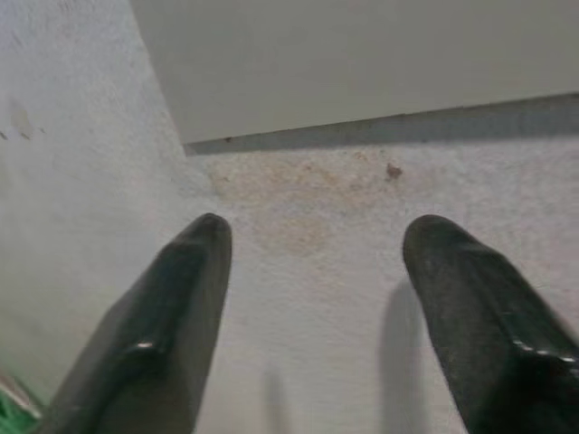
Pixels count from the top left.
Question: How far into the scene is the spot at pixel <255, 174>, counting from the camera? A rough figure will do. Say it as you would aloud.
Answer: one hundred thirty-three millimetres

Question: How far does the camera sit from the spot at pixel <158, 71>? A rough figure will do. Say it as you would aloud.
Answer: one hundred thirty-one millimetres

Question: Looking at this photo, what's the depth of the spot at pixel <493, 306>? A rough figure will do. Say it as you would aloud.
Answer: sixty-three millimetres

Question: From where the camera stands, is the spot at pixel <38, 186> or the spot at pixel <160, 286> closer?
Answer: the spot at pixel <160, 286>

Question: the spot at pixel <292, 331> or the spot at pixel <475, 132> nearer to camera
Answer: the spot at pixel <475, 132>

